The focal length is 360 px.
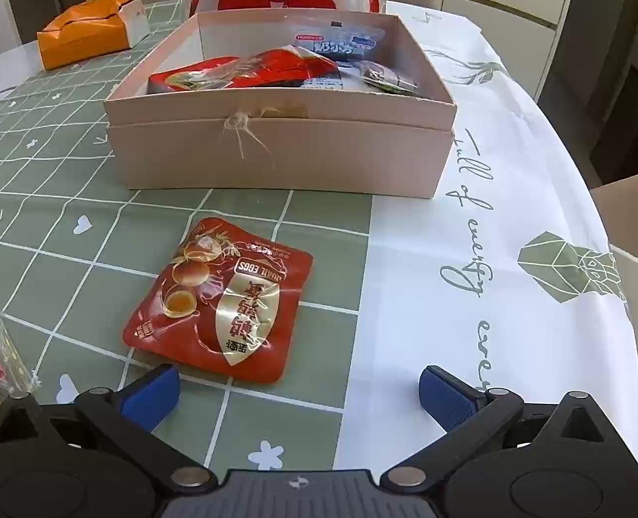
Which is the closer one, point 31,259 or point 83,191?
point 31,259

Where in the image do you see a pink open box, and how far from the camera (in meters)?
[279, 146], 0.193 meters

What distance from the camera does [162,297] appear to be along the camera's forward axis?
0.15 m

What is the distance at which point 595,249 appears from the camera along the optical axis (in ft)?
0.63

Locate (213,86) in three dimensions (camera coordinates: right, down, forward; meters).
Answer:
(-0.060, -0.103, 0.193)

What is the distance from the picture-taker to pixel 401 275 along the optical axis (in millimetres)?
181

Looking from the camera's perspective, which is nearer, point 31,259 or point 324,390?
point 324,390

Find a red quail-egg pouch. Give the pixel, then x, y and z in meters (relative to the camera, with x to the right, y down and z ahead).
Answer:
[221,302], at (-0.041, 0.018, 0.149)

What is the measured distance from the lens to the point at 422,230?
202 mm

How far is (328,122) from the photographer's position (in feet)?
0.59

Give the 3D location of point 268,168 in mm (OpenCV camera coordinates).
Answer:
(-29, -52, 205)

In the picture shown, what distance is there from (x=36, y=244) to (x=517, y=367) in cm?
28.6

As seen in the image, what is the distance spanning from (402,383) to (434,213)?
10.8cm

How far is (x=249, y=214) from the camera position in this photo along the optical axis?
0.20 metres

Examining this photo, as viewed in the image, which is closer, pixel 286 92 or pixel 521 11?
pixel 286 92

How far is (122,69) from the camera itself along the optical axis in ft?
1.16

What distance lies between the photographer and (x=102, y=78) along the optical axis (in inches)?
13.54

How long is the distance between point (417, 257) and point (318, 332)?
0.225 feet

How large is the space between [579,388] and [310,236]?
0.541ft
